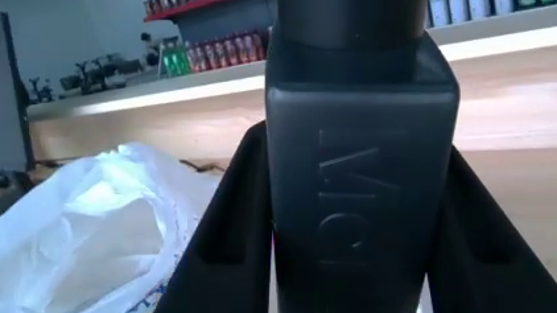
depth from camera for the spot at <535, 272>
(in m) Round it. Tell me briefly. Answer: Somewhere near 0.07m.
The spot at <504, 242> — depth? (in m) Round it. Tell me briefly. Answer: Depth: 0.08m.
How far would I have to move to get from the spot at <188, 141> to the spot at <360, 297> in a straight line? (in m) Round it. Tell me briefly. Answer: Roughly 0.87m.
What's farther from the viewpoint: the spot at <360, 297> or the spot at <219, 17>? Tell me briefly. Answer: The spot at <219, 17>, by depth.
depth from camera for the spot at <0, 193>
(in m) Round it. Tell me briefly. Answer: I'd estimate 1.12m.
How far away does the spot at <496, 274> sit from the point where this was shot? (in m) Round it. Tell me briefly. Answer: Depth: 0.07m.
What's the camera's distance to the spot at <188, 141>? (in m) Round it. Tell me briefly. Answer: Approximately 0.94m.
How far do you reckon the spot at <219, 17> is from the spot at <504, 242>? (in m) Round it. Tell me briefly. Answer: Roughly 2.80m in a straight line.
